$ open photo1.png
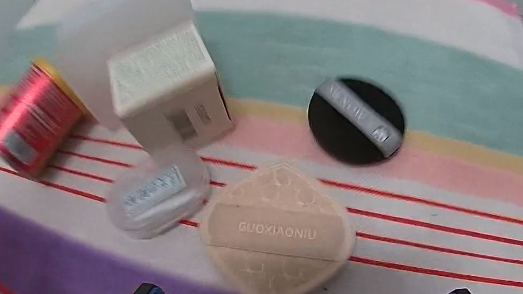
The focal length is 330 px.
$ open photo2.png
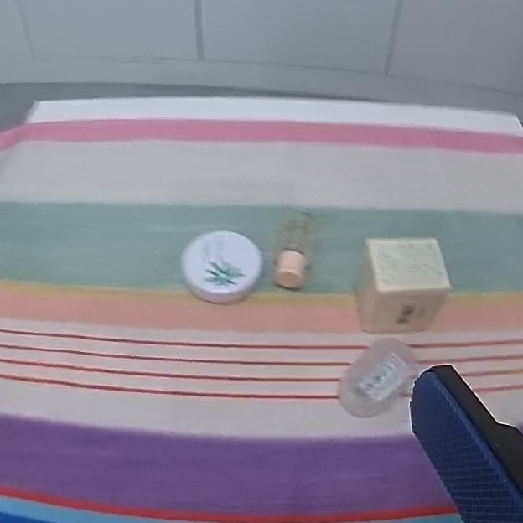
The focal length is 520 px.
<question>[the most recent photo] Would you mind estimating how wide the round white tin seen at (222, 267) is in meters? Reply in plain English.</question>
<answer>I'd say 0.058m.</answer>
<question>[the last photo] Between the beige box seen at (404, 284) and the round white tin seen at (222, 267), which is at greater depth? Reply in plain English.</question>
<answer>the round white tin</answer>
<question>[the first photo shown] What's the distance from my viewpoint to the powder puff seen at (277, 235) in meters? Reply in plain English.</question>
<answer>It's about 0.144m away.</answer>
